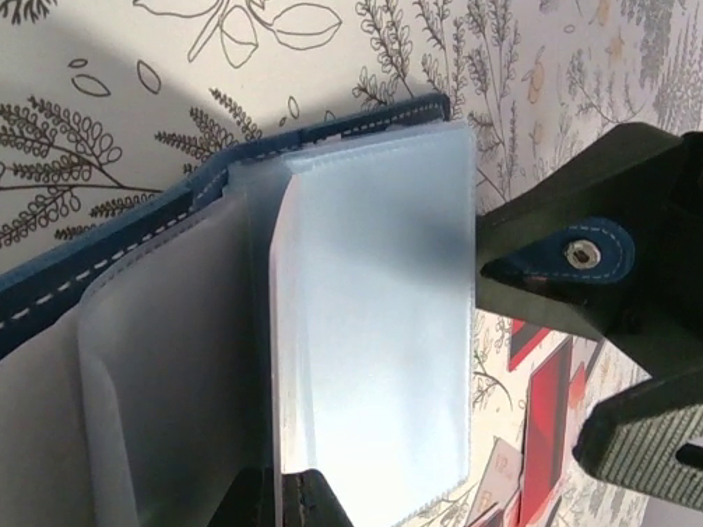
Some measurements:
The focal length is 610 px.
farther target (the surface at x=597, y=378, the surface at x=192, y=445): The surface at x=597, y=378.
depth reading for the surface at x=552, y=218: 6.6 in.
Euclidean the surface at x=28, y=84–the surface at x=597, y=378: 14.6 in.
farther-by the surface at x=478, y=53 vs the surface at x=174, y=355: 3.1 in.
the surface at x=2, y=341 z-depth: 3.1 in.
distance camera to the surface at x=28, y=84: 3.0 in.
